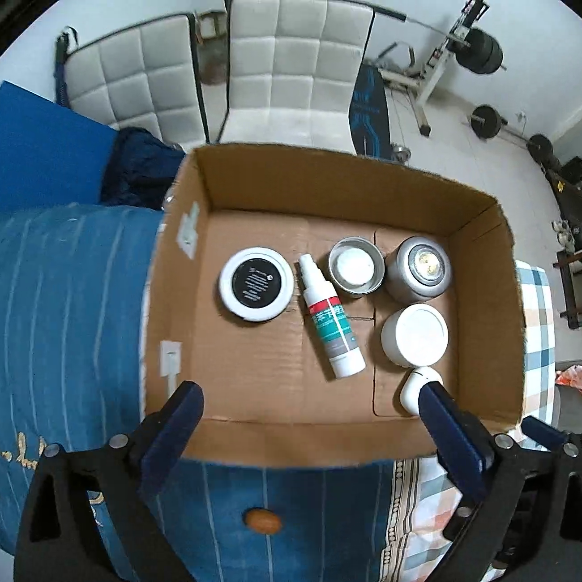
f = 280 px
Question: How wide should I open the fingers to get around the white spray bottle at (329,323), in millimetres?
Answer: 32 millimetres

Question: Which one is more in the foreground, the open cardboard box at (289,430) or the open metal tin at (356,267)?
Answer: the open cardboard box

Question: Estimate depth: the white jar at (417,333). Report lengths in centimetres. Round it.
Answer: 26 centimetres

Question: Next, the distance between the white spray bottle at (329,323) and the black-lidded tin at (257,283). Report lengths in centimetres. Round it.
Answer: 8 centimetres

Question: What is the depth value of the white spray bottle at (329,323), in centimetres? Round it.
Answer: 26 centimetres

